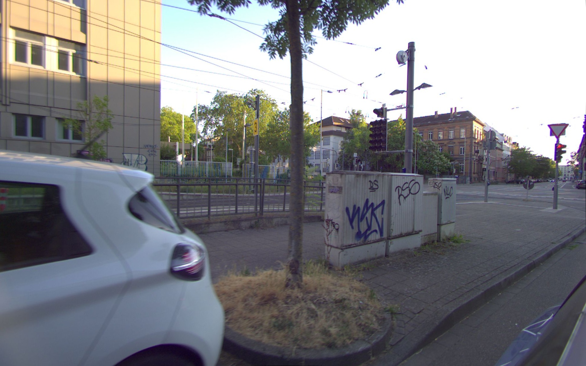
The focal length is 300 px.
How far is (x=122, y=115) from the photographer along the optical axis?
23282mm

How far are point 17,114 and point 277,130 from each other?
4630 centimetres

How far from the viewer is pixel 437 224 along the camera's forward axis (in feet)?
21.4

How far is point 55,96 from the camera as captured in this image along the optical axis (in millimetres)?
20731

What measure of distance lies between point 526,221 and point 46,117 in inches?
1054

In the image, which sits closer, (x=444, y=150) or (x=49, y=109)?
(x=49, y=109)

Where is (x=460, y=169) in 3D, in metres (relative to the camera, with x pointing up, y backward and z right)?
(2.36, -71.76, 40.56)

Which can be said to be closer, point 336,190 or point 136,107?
point 336,190

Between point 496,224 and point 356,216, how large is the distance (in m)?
6.96

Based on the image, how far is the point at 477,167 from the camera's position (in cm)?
7659

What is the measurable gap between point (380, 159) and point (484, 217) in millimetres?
70579

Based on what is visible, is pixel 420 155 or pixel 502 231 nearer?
pixel 502 231

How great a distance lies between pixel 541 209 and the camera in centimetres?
1358

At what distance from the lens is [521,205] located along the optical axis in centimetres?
1496

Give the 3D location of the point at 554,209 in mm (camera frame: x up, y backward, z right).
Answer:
(-1327, -13876, 12131)

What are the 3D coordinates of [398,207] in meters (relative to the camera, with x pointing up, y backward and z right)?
(-0.48, -5.31, 1.92)

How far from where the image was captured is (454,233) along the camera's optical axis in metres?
6.92

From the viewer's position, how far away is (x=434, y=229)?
6427 millimetres

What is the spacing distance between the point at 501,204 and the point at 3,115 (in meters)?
29.5

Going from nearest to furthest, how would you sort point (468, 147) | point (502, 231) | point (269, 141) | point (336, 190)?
point (336, 190), point (502, 231), point (269, 141), point (468, 147)

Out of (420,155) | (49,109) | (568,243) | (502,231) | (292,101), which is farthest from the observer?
(420,155)

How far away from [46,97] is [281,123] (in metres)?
42.3

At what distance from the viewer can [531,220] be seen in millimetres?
10264
